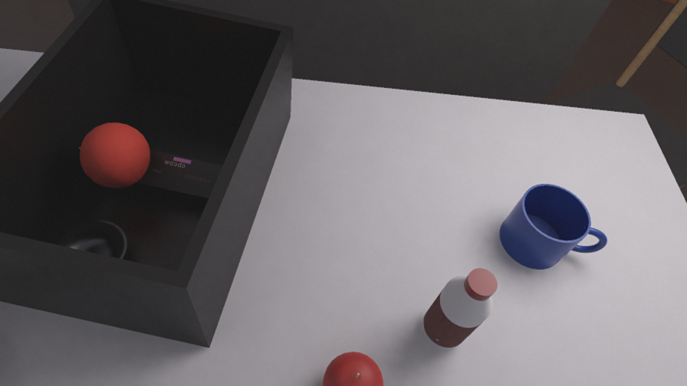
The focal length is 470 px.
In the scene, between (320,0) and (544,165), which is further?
(320,0)

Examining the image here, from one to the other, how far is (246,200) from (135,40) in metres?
0.311

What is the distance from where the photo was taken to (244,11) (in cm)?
105.1

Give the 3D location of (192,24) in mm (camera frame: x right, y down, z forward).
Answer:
(-203, -227, 632)

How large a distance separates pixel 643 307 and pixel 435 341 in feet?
1.014

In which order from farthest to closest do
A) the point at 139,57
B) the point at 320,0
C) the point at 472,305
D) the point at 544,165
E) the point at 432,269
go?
the point at 320,0 → the point at 544,165 → the point at 139,57 → the point at 432,269 → the point at 472,305

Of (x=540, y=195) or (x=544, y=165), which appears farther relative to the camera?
(x=544, y=165)

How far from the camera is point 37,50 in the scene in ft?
6.869

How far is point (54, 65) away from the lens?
544 millimetres

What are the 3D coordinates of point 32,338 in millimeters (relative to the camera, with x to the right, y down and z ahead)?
(-347, 162, 525)

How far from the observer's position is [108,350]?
526mm

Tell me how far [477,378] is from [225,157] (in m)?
0.453

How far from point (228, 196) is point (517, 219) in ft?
1.243

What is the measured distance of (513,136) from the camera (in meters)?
0.795

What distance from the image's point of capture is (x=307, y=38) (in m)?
1.107

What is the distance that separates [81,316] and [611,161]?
2.662ft

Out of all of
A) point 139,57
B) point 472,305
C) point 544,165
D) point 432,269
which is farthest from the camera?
point 544,165

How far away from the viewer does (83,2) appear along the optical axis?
104.2 cm

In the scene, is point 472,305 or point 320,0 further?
point 320,0

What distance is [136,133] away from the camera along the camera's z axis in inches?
22.42

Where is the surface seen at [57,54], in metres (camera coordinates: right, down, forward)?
(-0.332, -0.161, 0.547)

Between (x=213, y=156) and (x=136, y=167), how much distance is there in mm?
144

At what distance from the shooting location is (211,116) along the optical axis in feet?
2.421
